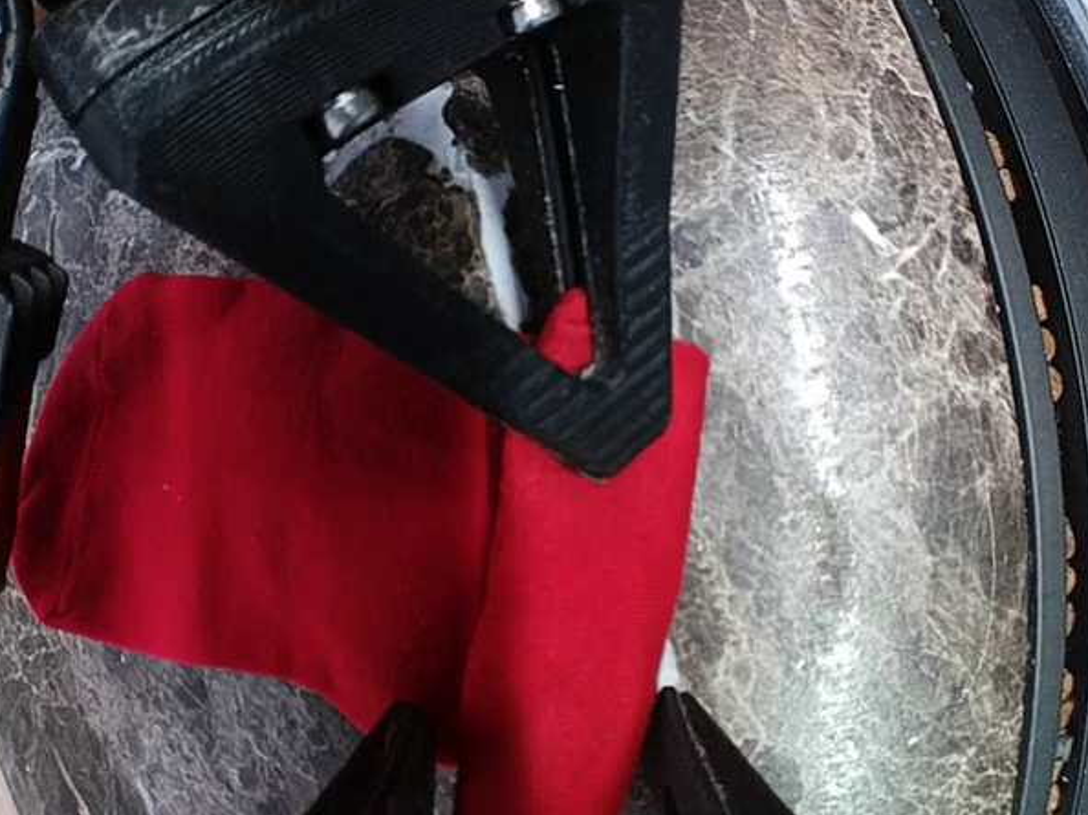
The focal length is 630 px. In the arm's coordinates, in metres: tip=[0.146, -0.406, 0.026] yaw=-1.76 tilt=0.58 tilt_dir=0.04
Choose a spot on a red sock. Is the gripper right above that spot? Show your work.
Red sock: at (257, 499)
Spot straight below the gripper: (542, 720)
Error right in the picture ≈ -0.059 m
Error up in the picture ≈ 0.035 m
Picture right, in the arm's axes = (cos(yaw), sin(yaw)) = (cos(-1.76), sin(-1.76)) = (-0.188, -0.982)
Picture up, in the arm's axes = (-sin(yaw), cos(yaw)) = (0.982, -0.188)
Move = error right × picture right + error up × picture up = -0.059 × (-0.188, -0.982) + 0.035 × (0.982, -0.188) = (0.045, 0.051) m
Goal = tip + move = (0.146, -0.406) + (0.045, 0.051) = (0.191, -0.355) m
Distance to move = √(0.045² + 0.051²) = 0.068 m
Lined up (within 0.02 m)? 0.068 ≥ 0.02, so no
